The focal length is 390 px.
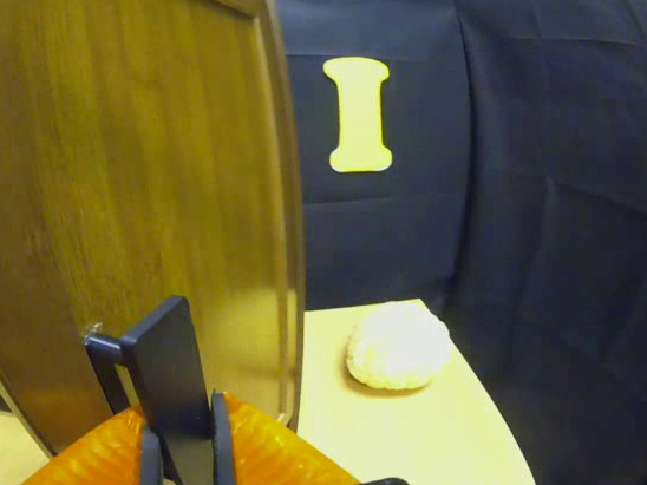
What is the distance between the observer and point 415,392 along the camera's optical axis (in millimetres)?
592

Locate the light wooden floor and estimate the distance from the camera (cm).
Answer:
(442,446), 46.8 cm

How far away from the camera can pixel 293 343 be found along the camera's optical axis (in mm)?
402

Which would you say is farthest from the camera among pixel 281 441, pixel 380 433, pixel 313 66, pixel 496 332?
pixel 496 332

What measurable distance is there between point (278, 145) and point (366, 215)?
727 mm

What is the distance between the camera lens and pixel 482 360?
1.084 metres

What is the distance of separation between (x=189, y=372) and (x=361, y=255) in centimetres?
96.0

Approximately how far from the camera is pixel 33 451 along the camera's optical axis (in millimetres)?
373

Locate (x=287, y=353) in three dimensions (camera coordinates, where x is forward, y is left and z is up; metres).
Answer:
(0.399, 0.033, -0.136)

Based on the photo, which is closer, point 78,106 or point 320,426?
point 78,106

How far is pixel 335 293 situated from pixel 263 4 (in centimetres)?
92.4

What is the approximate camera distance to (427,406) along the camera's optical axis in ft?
1.823

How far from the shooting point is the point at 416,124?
970mm

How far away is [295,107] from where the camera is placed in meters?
0.859

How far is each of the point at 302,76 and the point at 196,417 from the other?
882 mm

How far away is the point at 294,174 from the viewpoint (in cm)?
34.0

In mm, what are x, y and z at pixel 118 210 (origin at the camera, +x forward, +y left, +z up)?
(138, 83, 15)

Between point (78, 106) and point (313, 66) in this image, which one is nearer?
point (78, 106)
